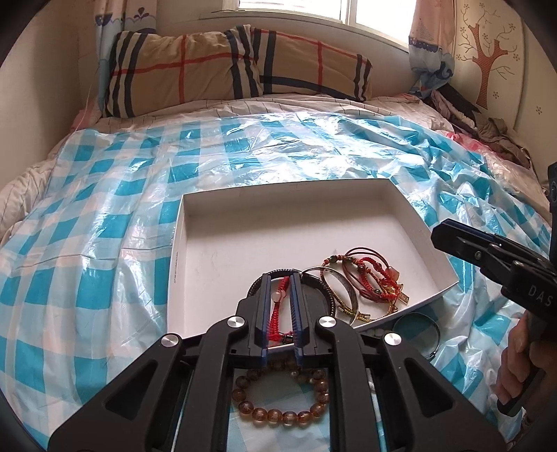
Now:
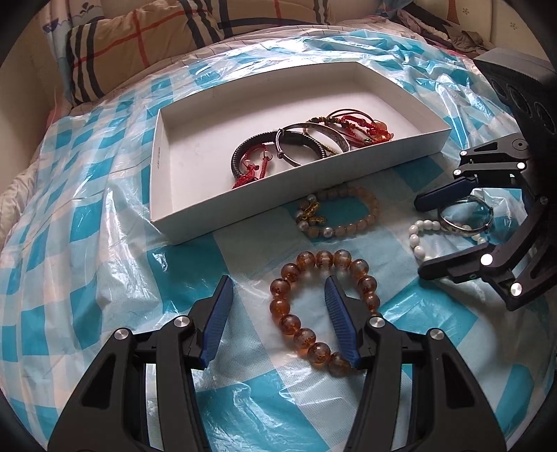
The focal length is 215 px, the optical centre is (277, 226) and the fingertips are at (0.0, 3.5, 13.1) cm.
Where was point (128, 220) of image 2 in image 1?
[140, 318]
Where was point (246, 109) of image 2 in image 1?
[270, 221]
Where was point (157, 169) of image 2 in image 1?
[173, 284]
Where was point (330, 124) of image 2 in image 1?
[347, 264]
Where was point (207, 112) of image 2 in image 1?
[230, 211]
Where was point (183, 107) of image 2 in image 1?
[207, 199]
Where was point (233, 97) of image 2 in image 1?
[259, 200]
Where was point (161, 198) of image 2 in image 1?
[176, 320]
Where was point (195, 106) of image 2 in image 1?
[219, 201]
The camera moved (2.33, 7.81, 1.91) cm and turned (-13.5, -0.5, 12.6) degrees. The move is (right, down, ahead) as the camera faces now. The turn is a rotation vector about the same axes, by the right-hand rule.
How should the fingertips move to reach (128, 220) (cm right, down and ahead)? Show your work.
In image 1: (140, 318)
Lens distortion: too large to triangulate
Depth ≈ 15.9 cm
Right of the camera ≈ -13.2 cm
Down from the camera ≈ -0.5 cm
Offset = (right, down, depth) - fingertips = (-13.2, -0.5, 15.9) - (0.0, 3.5, 13.1) = (-13.2, -4.0, 2.8) cm
Between the fingers? no
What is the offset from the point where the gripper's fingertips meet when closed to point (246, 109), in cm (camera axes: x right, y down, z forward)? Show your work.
In image 1: (270, 221)
Lens distortion: too large to triangulate
Depth ≈ 23.3 cm
Right of the camera ≈ -3.7 cm
Down from the camera ≈ -14.2 cm
Offset = (right, down, depth) - fingertips = (-3.7, -14.2, 23.3) - (0.0, 3.5, 13.1) = (-3.7, -17.7, 10.2) cm
Between the fingers? no
